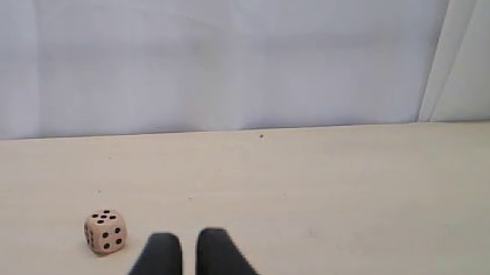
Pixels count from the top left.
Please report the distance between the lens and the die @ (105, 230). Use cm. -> 48.8
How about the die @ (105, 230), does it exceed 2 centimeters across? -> yes
